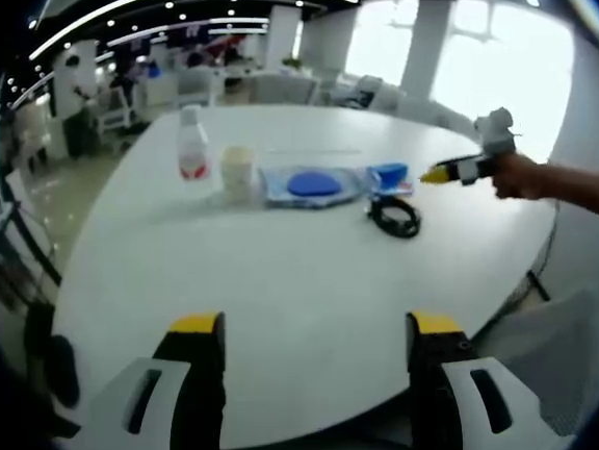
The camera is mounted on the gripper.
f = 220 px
What's the distance to pixel (x=346, y=101) from the camera position in cm? 257.9 cm.
What's the depth of pixel (x=442, y=107) in this frame in cm? 201.3 cm.
Tell me the distance from the viewpoint to pixel (x=408, y=236). Give it in cm. 36.5 cm.
What depth would a depth sensor at the camera report for pixel (x=163, y=169) in cm? 44.7 cm.
What's the depth of pixel (x=487, y=171) in this frame in cm? 24.2 cm.
What distance separates pixel (x=497, y=164) from the camera in cm? 22.6 cm.
